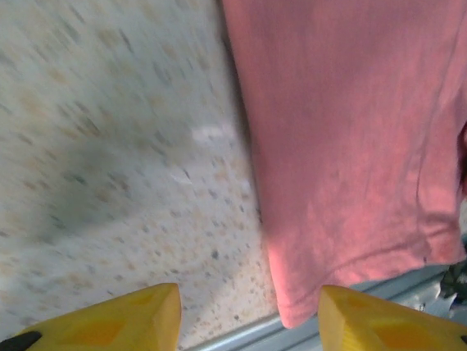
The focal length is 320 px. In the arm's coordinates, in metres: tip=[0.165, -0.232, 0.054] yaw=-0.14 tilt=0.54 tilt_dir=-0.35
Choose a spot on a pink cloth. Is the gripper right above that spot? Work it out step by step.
Pink cloth: at (374, 88)
Going straight down, the gripper lands at: (192, 218)
Gap right in the picture ~ 0.084 m
Gap up in the picture ~ 0.039 m
Picture right, in the arm's axes = (cos(yaw), sin(yaw)) = (cos(-0.14), sin(-0.14)) = (0.990, -0.140)
Picture up, in the arm's axes = (-sin(yaw), cos(yaw)) = (0.140, 0.990)
Move = gap right * picture right + gap up * picture up = 0.084 * (0.990, -0.140) + 0.039 * (0.140, 0.990) = (0.089, 0.027) m
Target = tip + move = (0.165, -0.232) + (0.089, 0.027) = (0.254, -0.205) m
Length of the move = sqrt(0.089**2 + 0.027**2) = 0.093 m
Lined up (within 0.02 m)? 0.093 >= 0.02, so no
